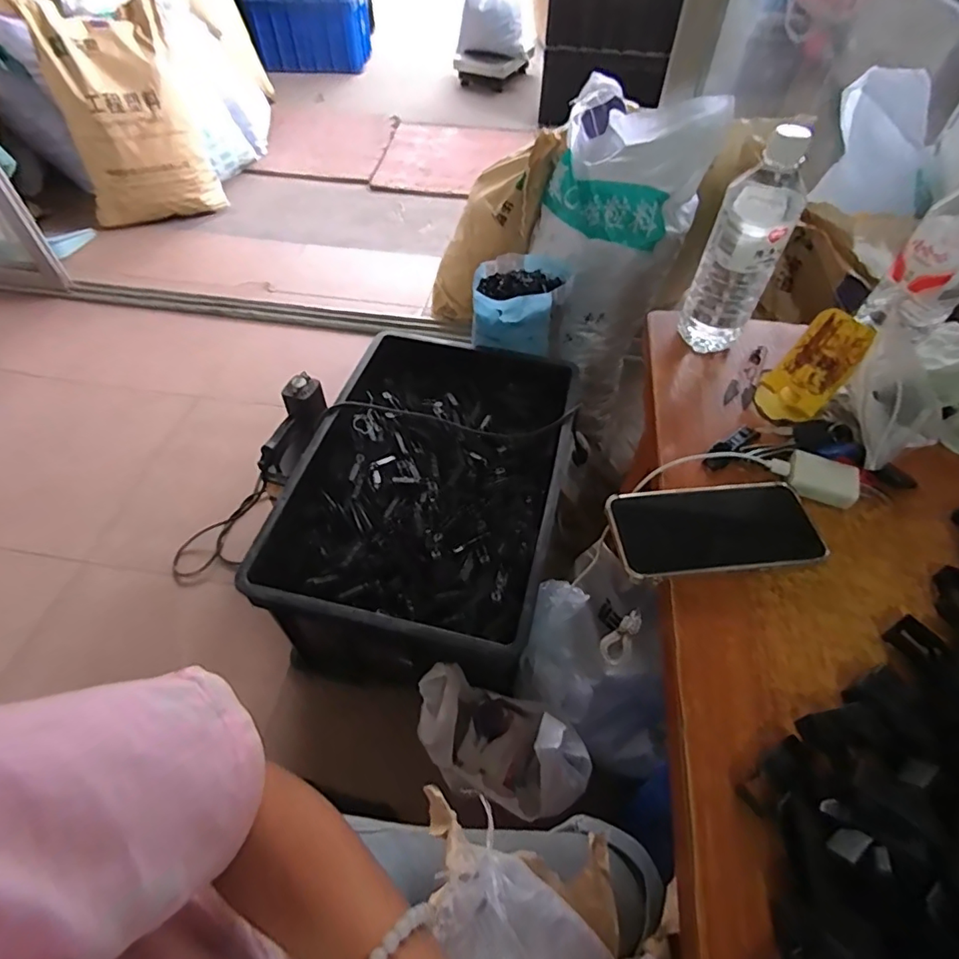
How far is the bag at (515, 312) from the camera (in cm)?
107.3
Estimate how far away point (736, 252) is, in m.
0.495
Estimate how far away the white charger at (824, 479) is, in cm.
47.1
